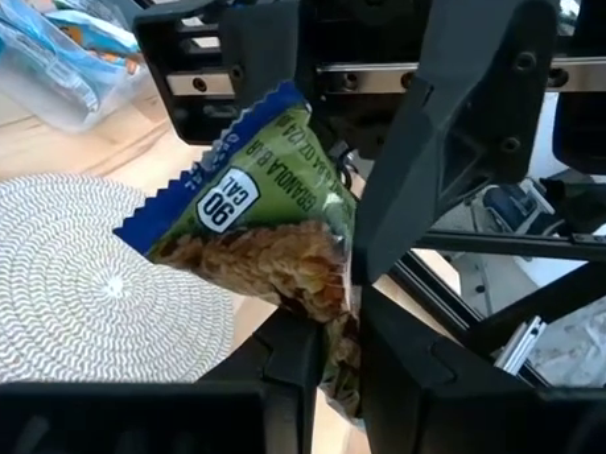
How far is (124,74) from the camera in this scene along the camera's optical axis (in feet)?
1.258

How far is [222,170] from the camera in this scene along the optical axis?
82 mm

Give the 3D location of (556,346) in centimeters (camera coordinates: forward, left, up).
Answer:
(250.3, -148.6, -70.1)

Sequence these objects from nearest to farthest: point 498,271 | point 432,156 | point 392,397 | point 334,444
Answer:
point 392,397 → point 432,156 → point 334,444 → point 498,271

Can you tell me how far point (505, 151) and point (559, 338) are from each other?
2914mm

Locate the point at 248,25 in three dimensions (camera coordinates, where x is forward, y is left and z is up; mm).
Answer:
(137, 17, 65)

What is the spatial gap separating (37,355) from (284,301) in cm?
21.5

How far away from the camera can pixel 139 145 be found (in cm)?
40.6

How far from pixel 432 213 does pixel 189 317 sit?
251 millimetres

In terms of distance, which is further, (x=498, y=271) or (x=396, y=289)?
(x=498, y=271)

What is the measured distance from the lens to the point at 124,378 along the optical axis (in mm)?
258

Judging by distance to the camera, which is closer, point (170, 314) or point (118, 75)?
point (170, 314)

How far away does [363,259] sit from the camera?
0.302ft

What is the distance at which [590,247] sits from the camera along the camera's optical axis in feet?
1.616

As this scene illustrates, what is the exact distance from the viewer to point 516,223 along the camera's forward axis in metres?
3.215

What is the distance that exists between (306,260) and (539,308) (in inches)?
22.46

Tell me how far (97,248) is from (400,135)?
0.863ft

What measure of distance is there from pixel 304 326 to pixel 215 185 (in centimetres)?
3.1

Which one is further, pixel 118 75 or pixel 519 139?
pixel 118 75

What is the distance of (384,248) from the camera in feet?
0.314

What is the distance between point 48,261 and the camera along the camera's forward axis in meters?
0.270

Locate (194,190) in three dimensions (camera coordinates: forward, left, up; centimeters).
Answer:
(8.2, 2.1, 0.7)

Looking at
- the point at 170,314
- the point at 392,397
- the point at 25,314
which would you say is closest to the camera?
the point at 392,397
